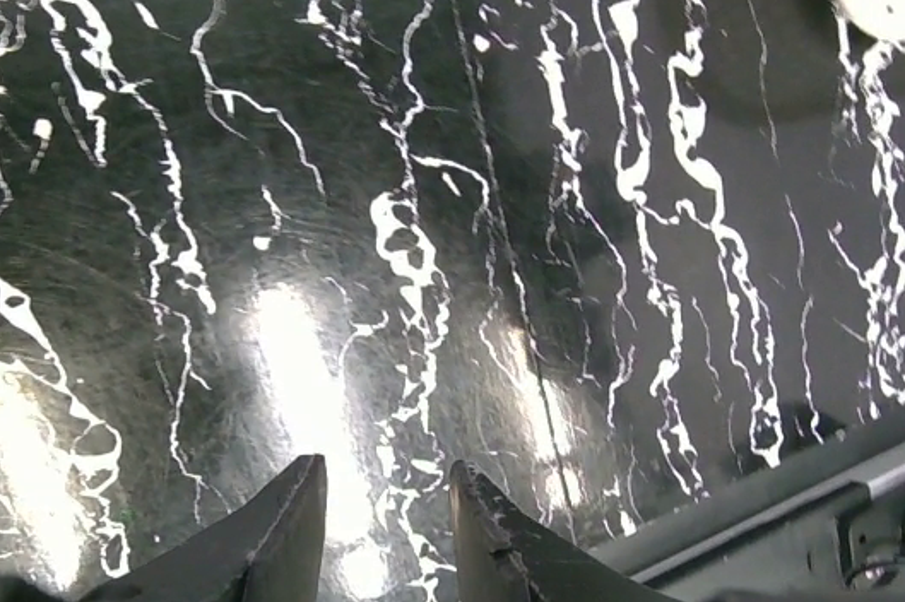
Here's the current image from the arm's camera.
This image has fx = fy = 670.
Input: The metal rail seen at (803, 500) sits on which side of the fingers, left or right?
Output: Right
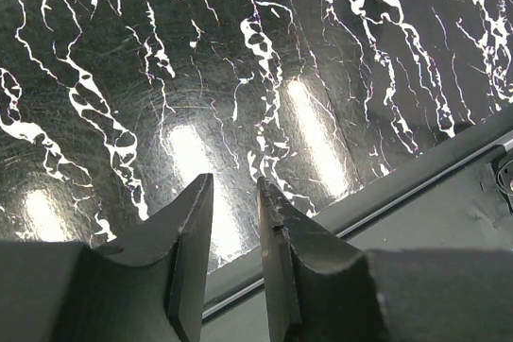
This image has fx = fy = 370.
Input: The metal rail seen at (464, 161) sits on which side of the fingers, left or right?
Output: Right
